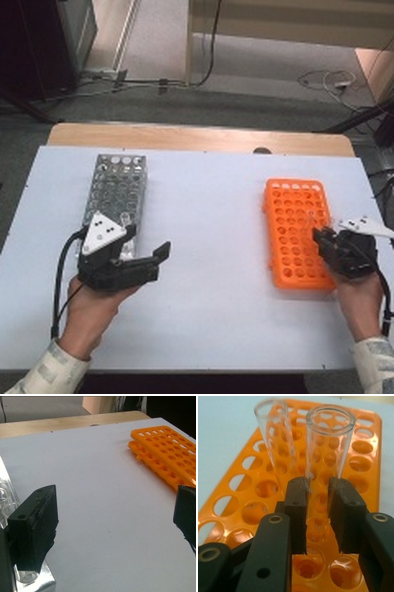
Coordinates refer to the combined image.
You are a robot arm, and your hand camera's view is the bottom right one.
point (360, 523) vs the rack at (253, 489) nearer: point (360, 523)
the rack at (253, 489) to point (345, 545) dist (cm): 8.4
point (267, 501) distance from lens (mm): 131
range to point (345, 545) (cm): 8.0
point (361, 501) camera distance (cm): 7.7
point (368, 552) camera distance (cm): 7.2
